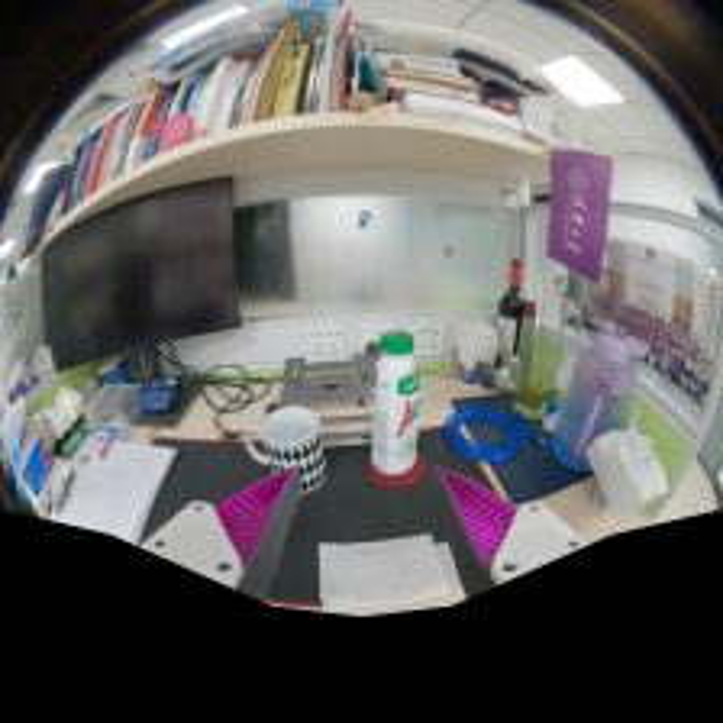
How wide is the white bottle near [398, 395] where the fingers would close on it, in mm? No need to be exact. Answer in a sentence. It measures about 57 mm.
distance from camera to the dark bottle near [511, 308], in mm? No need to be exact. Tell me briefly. Looks like 572 mm.
